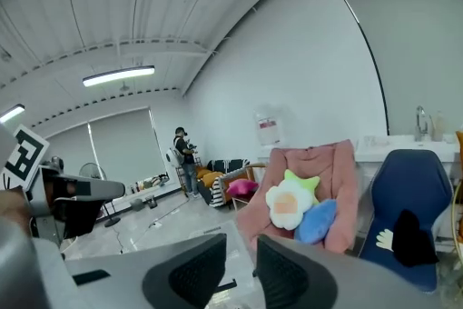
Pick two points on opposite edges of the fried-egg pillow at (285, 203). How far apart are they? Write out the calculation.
True size ~ 27.7 cm
Opposite edges: (272, 222), (300, 185)
Apparent size = sqrt((300 - 272)**2 + (222 - 185)**2) = 46 px
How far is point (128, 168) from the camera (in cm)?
296.2
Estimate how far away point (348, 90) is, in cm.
91.7
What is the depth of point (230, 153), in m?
2.665
